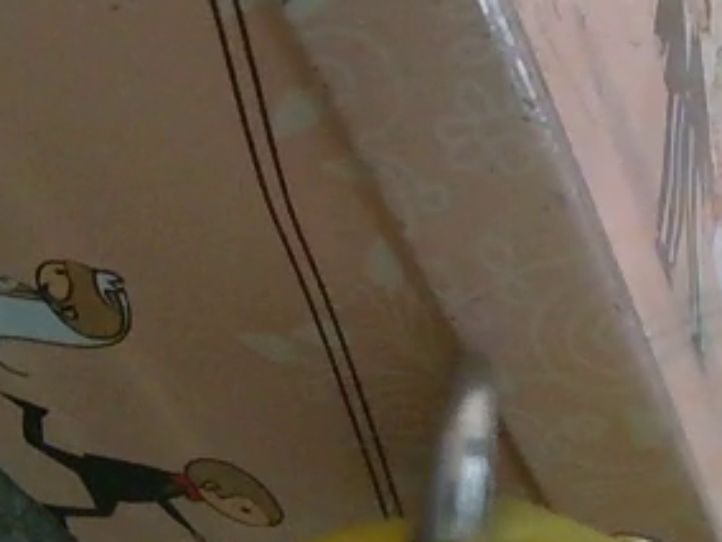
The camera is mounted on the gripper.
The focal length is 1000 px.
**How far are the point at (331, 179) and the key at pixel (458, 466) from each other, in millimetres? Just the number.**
26

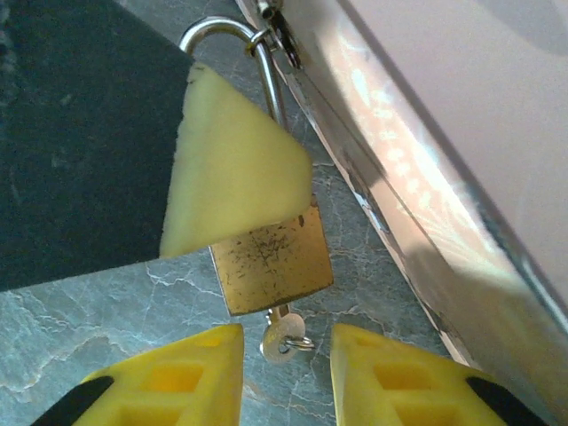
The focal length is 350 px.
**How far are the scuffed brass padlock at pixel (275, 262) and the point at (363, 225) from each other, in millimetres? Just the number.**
56

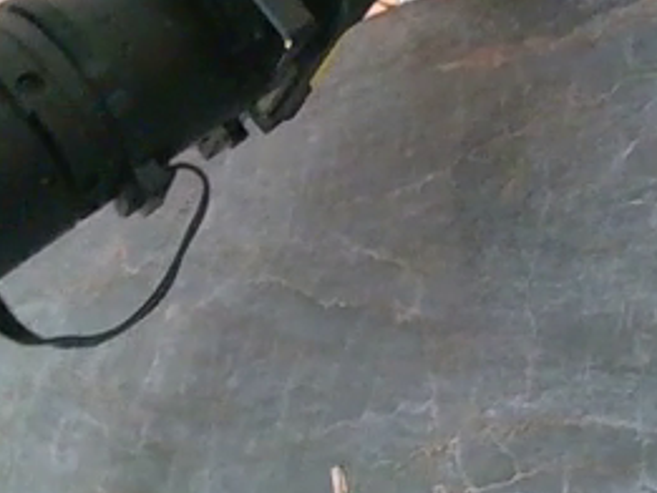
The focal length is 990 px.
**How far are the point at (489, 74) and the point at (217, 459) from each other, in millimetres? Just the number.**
179

